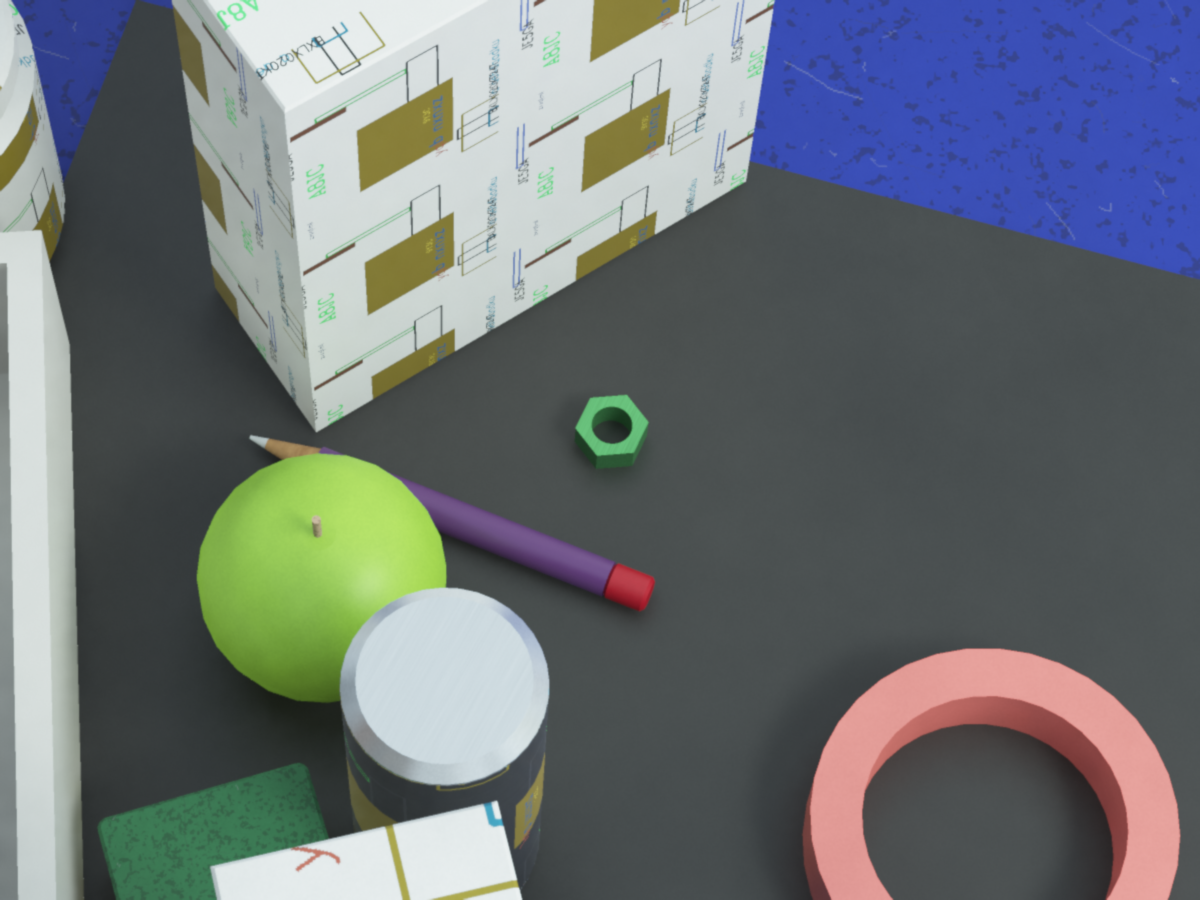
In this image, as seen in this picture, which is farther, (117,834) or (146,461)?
(146,461)

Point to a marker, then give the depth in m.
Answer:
(512, 540), 0.995 m

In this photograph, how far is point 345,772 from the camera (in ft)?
3.20

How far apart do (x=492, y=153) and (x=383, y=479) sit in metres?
0.10

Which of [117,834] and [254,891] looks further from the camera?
[117,834]

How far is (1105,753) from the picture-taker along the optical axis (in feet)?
3.15

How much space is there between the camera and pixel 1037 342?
104.0cm

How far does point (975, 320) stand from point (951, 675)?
0.427 feet

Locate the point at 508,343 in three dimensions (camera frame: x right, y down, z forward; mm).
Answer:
(-28, -33, 1033)

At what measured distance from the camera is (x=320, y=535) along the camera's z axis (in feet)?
3.06

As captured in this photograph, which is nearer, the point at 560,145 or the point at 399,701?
the point at 399,701

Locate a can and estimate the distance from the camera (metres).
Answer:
(447, 715), 0.841 metres

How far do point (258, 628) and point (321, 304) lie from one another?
0.09m

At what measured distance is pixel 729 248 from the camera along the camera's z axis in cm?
105.0

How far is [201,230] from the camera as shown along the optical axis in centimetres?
104.5

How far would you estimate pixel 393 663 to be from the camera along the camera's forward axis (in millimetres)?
846

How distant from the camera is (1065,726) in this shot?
3.174 feet

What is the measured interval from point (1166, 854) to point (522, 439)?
230mm

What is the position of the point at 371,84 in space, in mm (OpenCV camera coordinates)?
(-58, -94, 856)
